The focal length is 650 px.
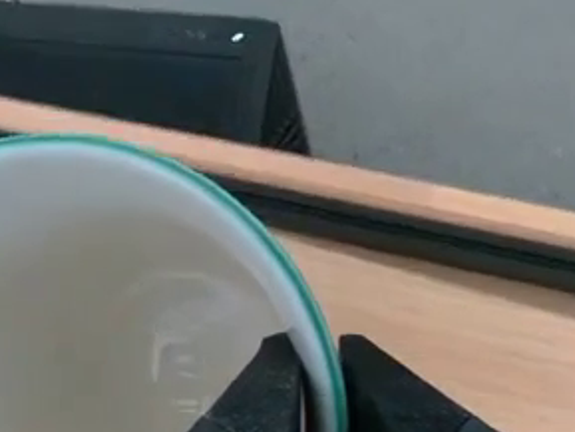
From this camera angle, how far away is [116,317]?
0.431 feet

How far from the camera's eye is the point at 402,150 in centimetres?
115.4

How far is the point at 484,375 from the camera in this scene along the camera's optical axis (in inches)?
13.00

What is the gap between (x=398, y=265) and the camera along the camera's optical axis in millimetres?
346

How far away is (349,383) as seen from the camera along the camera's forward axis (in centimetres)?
9.2

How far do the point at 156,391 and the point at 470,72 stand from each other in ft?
3.709

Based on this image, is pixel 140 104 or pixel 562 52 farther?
pixel 562 52

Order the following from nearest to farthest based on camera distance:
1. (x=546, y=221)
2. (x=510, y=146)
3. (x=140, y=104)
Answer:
1. (x=546, y=221)
2. (x=140, y=104)
3. (x=510, y=146)

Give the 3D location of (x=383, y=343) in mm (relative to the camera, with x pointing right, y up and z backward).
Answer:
(50, -67, -339)

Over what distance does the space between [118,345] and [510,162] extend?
108.5cm

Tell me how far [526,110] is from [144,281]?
3.695 feet

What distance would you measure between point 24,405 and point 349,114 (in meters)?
1.089

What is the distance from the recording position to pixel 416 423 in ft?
0.240

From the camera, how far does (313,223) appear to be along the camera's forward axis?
343 millimetres

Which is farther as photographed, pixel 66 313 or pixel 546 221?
pixel 546 221

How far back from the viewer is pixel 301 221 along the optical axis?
34.4 centimetres

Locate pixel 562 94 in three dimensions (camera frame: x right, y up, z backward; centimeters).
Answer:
(47.4, 20.9, -114.4)

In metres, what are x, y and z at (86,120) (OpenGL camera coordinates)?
(-0.118, 0.056, -0.376)

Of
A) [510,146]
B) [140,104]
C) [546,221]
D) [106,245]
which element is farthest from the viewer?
[510,146]

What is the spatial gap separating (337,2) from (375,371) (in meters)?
1.215

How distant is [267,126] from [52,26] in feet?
0.947

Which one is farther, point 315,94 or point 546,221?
point 315,94

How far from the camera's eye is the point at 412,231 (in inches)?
13.30
